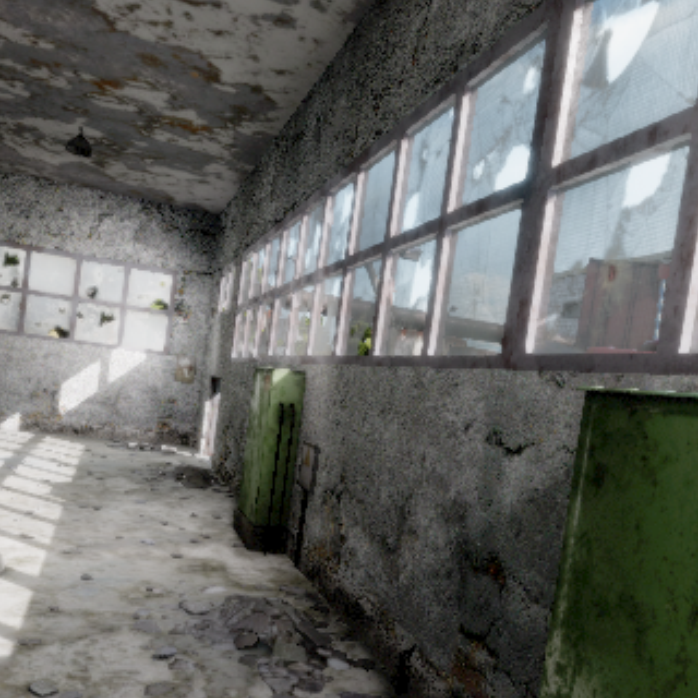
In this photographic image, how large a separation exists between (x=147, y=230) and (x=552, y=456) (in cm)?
1822

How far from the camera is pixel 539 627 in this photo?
3861 millimetres

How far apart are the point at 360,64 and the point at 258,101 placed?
3728mm

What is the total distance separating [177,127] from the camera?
14061mm

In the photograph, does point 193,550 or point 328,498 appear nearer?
point 328,498

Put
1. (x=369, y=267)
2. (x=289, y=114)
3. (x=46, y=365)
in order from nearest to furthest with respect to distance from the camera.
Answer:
1. (x=289, y=114)
2. (x=46, y=365)
3. (x=369, y=267)

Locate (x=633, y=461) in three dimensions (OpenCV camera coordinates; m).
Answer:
(1.13, 0.46, 2.77)

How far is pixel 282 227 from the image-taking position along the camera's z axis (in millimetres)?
12425

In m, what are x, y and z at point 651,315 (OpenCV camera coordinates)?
(6.43, -0.62, 15.25)

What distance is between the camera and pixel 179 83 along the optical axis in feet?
39.3

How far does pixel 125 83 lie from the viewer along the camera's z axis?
12253 mm

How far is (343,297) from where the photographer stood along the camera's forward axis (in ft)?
27.9

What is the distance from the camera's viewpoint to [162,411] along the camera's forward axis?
2041 centimetres

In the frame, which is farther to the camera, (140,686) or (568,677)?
(140,686)

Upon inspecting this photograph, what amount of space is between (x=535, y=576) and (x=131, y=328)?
4052cm

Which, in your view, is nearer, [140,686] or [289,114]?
[140,686]

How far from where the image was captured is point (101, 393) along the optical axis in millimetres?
19875

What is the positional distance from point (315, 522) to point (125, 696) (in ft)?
12.3

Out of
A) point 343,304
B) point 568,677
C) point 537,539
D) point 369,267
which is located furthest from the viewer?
point 369,267

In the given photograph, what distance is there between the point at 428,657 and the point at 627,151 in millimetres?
3649

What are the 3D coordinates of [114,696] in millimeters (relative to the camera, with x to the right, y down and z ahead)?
(-1643, 2442, 4578)

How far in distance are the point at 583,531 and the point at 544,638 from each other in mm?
1200

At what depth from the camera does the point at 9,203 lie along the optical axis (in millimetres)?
19291
